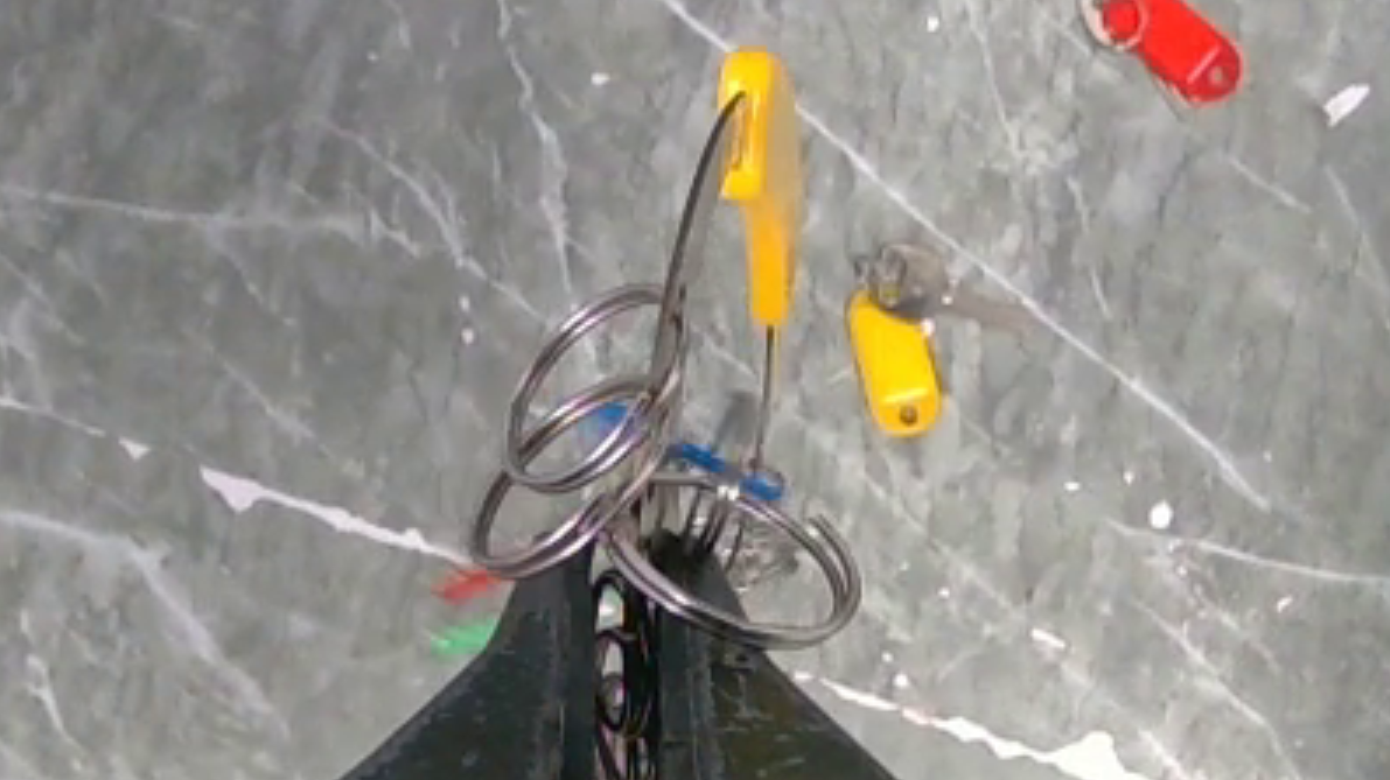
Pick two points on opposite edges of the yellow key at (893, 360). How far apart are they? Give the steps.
True span ≈ 4.3 cm
Edge pixels: (878, 304), (915, 436)
Span in the image = sqrt((915 - 878)^2 + (436 - 304)^2) = 137 px
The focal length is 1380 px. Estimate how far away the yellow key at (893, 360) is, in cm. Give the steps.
Distance from the camera = focal length * true span / span in the image = 1380 * 4.3 / 137 = 43.3 cm
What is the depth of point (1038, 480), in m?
0.434
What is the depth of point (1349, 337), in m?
0.429
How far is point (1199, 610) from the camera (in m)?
0.430
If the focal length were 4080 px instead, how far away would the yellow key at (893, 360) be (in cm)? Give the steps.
Distance from the camera = focal length * true span / span in the image = 4080 * 4.3 / 137 = 128.1 cm
